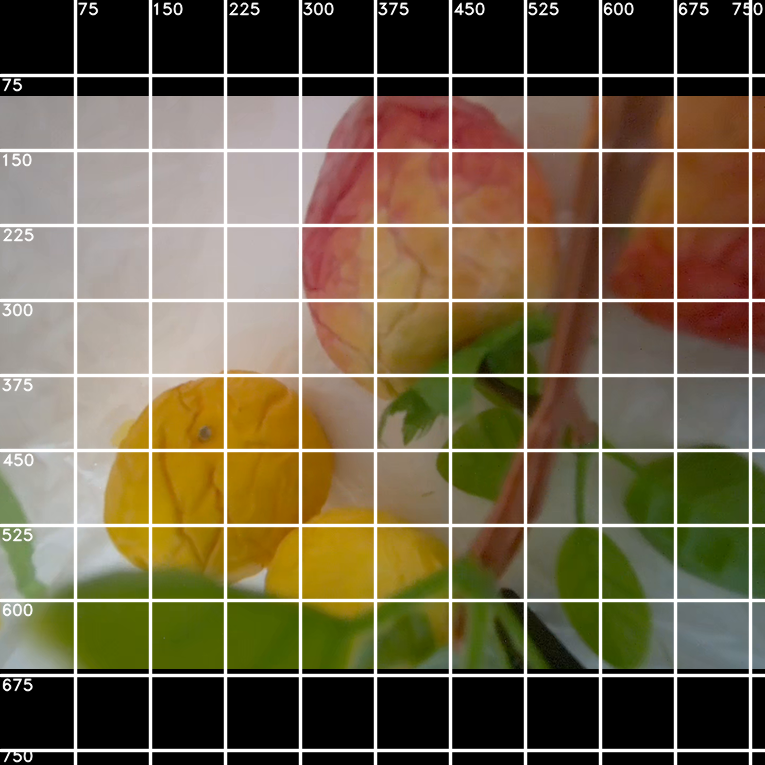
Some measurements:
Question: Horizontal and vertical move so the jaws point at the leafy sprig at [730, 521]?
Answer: right by 6.8 cm, up by 4.0 cm

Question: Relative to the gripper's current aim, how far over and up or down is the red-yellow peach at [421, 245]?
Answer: right by 1.0 cm, up by 8.3 cm

